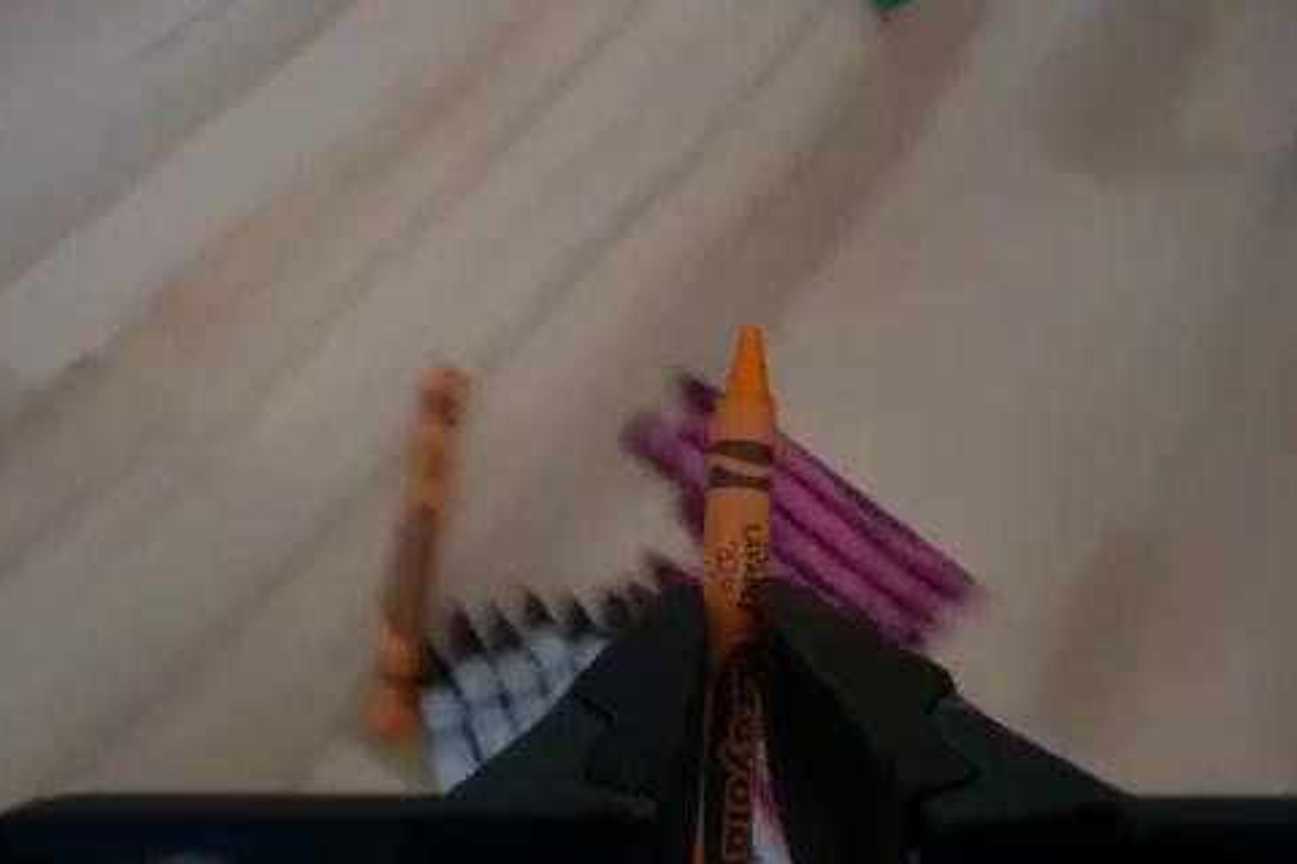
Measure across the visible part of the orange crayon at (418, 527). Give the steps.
Actual size ≈ 8.4 cm
Opposite edges: (388, 739), (441, 367)
Apparent size = √((441 − 388)² + (739 − 367)²) = 376 px
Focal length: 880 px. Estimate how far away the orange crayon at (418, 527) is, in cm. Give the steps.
Depth = focal length × actual size ÷ apparent size = 880 × 8.4 ÷ 376 = 19.7 cm
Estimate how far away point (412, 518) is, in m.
0.194
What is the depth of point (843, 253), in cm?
24.9
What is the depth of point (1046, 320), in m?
0.261
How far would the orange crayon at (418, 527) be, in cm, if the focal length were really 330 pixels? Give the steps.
Depth = focal length × actual size ÷ apparent size = 330 × 8.4 ÷ 376 = 7.4 cm
